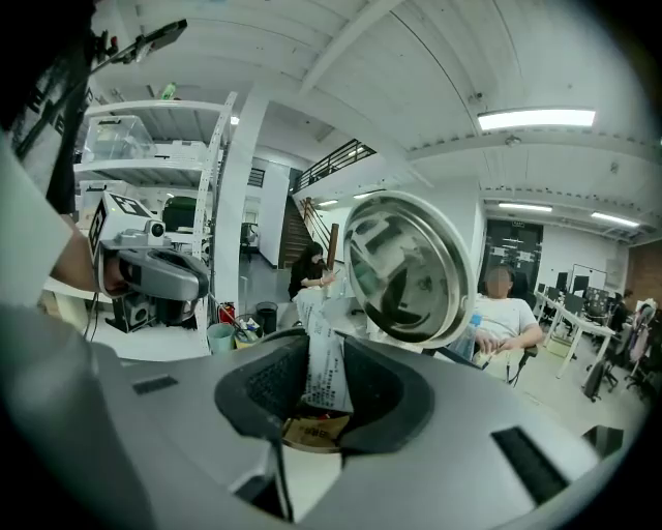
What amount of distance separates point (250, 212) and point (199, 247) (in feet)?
20.043

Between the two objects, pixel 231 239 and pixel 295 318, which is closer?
pixel 231 239

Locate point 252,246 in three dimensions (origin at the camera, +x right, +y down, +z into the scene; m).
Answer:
(-2.672, -0.457, 5.001)

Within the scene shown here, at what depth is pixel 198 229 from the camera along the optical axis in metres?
0.737

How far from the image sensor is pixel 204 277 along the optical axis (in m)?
0.128

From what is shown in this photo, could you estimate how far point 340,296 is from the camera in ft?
7.792

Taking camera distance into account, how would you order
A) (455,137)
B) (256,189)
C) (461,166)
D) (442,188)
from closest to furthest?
(455,137) → (461,166) → (442,188) → (256,189)

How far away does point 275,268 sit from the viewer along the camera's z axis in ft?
11.738

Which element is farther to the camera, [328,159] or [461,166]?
[328,159]

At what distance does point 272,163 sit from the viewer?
624.5 cm

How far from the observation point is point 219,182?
111.6cm

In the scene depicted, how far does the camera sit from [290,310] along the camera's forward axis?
6.161 feet

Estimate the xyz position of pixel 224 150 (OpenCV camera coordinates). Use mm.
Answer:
(-987, -1023, 1104)

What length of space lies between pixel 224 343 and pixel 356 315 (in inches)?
74.32

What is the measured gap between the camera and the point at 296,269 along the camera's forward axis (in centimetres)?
175.0

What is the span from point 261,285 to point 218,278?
1405 millimetres

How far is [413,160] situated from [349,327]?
289.4 centimetres
